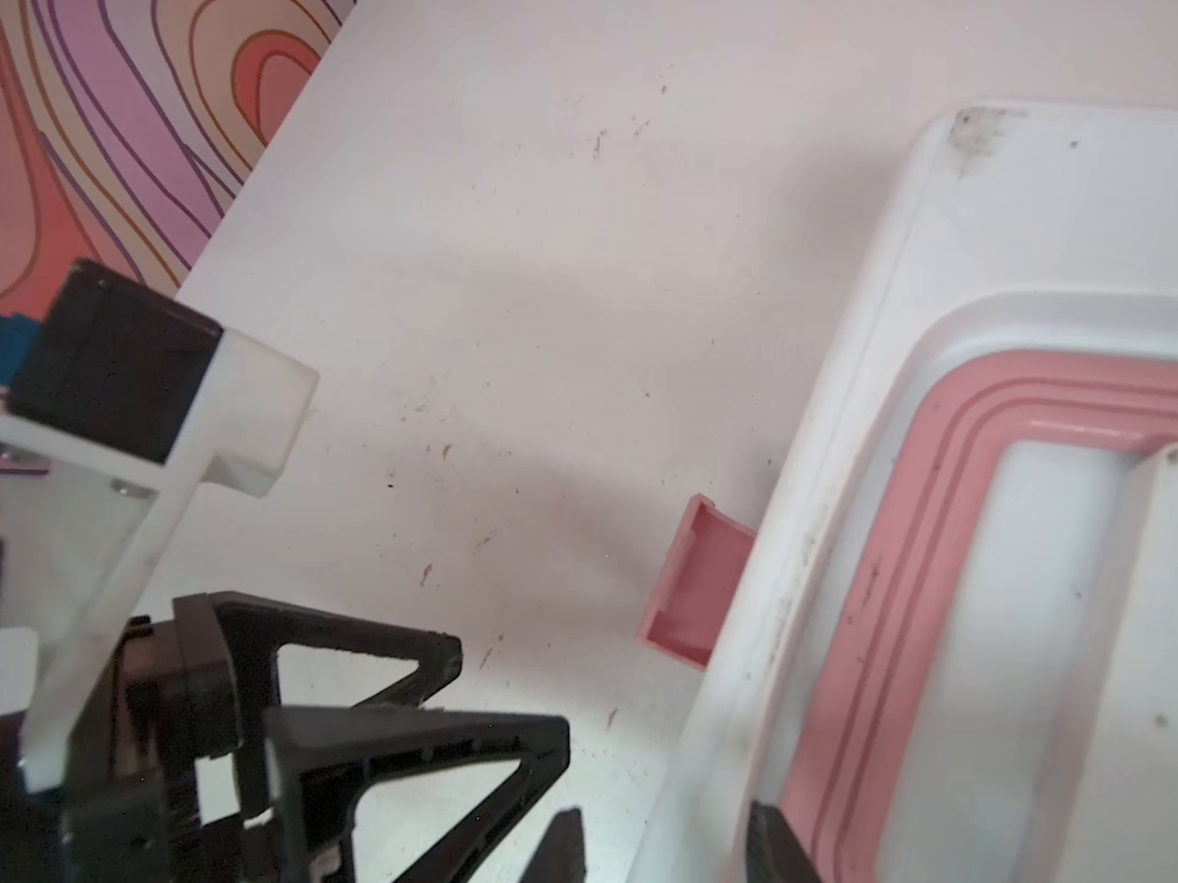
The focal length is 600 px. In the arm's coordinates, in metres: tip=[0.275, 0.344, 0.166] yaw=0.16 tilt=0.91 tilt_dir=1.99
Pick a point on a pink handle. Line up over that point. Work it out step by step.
Pink handle: at (879, 616)
Where the gripper would land: (773, 797)
Offset right in the picture ≈ 0.041 m
Offset up in the picture ≈ 0.038 m
Picture right, in the arm's axes = (cos(yaw), sin(yaw)) = (cos(0.16), sin(0.16)) = (0.987, 0.159)
Picture up, in the arm's axes = (-sin(yaw), cos(yaw)) = (-0.159, 0.987)
Move = offset right × picture right + offset up × picture up = 0.041 × (0.987, 0.159) + 0.038 × (-0.159, 0.987) = (0.034, 0.044) m
New position = tip + move = (0.275, 0.344) + (0.034, 0.044) = (0.309, 0.388) m
Distance to move = √(0.034² + 0.044²) = 0.056 m
Lined up to begin with (within 0.02 m)? 0.056 ≥ 0.02, so no
